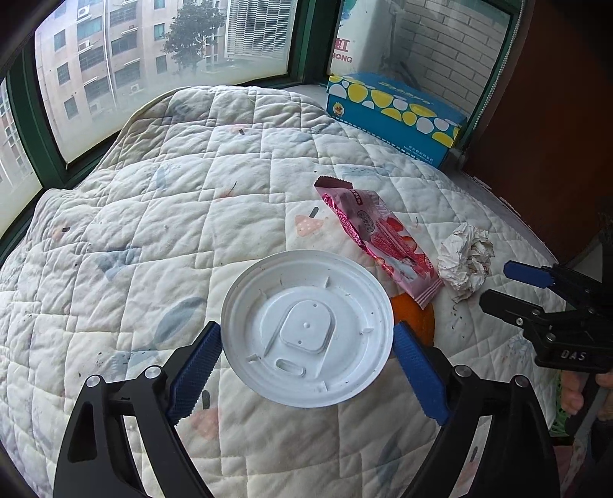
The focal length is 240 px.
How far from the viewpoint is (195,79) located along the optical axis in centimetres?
32.6

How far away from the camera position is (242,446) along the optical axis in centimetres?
11.1

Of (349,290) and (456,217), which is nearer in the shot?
(349,290)

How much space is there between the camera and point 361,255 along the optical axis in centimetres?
19.9

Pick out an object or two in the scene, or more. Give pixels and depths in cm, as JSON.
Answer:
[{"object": "crumpled white tissue", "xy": [465, 260], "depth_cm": 16.1}, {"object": "white plastic lid", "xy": [307, 329], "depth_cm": 12.4}, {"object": "orange peel", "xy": [415, 316], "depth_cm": 15.0}, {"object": "pink snack wrapper", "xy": [377, 239], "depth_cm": 17.9}]

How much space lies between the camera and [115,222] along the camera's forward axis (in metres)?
0.19

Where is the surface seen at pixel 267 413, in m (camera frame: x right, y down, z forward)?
(-0.024, 0.097, 0.126)

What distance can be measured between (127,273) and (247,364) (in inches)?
5.60

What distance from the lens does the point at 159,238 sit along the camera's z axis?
0.18 meters

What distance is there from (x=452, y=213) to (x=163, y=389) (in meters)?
0.32

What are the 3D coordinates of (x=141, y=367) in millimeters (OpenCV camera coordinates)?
(-118, 76, 126)

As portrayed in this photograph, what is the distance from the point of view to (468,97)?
2.045 ft

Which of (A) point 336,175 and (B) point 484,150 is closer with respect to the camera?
(A) point 336,175

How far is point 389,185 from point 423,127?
12.0 cm

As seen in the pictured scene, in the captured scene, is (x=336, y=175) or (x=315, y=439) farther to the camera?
(x=336, y=175)

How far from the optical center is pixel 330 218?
21.8cm

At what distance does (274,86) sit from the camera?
44.7 cm

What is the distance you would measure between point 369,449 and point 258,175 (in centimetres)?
27.1
